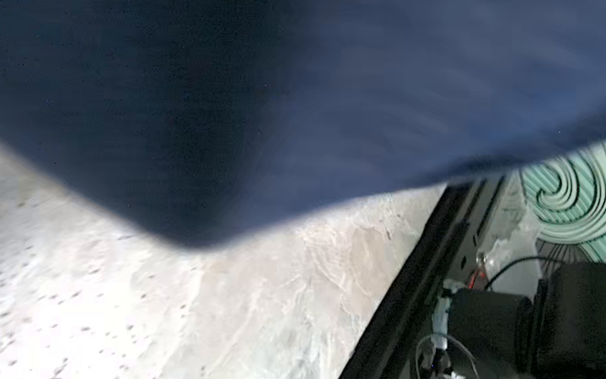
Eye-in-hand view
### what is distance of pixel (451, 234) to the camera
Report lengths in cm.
Close to 41.4 cm.

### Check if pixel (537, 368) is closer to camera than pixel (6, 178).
no

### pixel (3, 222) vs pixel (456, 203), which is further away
Pixel (456, 203) is farther.

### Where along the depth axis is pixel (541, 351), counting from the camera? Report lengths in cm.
Roughly 30.1 cm from the viewpoint.

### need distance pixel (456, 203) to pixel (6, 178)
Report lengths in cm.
37.3 cm

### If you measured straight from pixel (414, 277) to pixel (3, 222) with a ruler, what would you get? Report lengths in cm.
Close to 28.6 cm.

